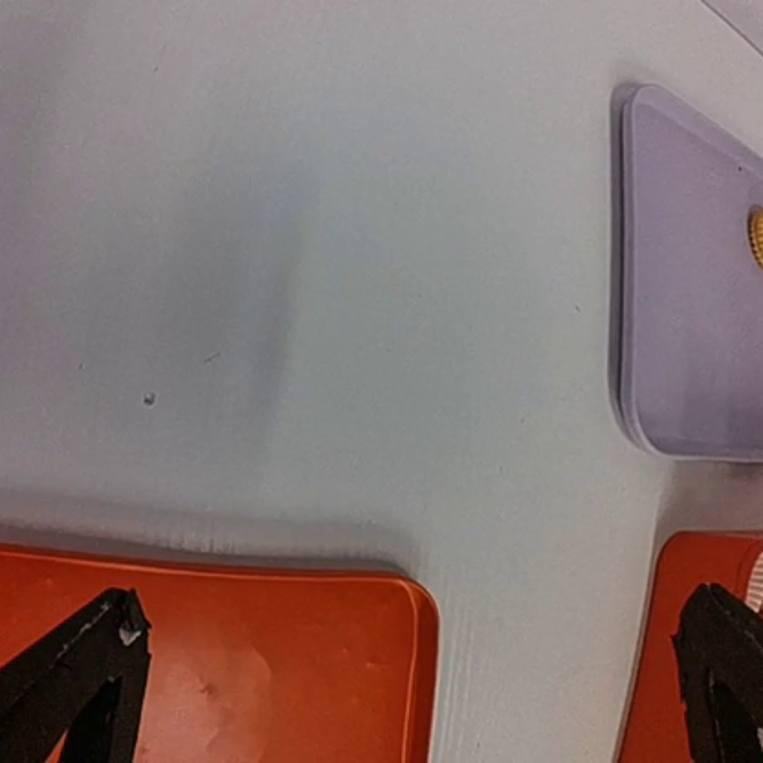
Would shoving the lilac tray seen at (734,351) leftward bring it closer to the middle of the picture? yes
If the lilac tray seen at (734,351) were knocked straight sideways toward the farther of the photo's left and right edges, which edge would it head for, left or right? left
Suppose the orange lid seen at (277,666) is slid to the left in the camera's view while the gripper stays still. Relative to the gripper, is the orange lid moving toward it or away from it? away from it
